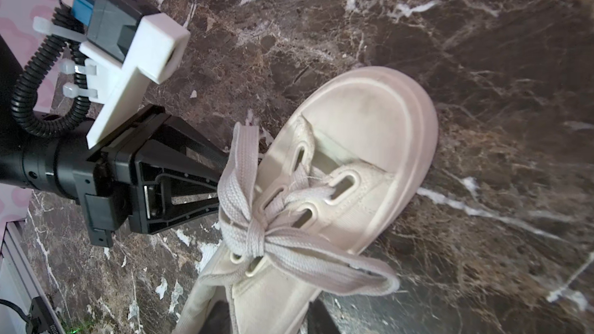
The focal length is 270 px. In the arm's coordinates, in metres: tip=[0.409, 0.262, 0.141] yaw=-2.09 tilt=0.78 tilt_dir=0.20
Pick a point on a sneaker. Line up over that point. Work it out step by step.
Sneaker: at (307, 206)
Spot straight below the gripper: (332, 267)
Error right in the picture ~ -0.016 m
Error up in the picture ~ 0.031 m
Picture right, in the arm's axes = (cos(yaw), sin(yaw)) = (cos(-2.09), sin(-2.09)) = (-0.496, -0.868)
Picture up, in the arm's axes = (-sin(yaw), cos(yaw)) = (0.868, -0.496)
Move = error right * picture right + error up * picture up = -0.016 * (-0.496, -0.868) + 0.031 * (0.868, -0.496) = (0.035, -0.001) m
Target = tip + move = (0.409, 0.262) + (0.035, -0.001) = (0.444, 0.261) m
Distance to move = sqrt(0.035**2 + (-0.001)**2) = 0.035 m
Already lined up (within 0.02 m)? 0.035 >= 0.02, so no
